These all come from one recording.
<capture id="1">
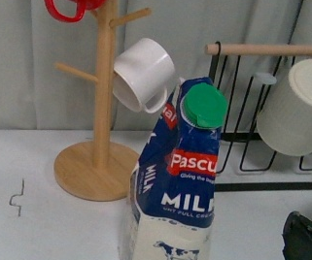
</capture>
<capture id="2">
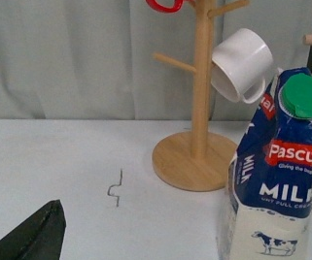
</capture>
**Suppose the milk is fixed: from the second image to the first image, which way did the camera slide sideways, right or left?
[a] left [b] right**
[b]

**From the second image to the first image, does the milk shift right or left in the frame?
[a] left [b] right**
[a]

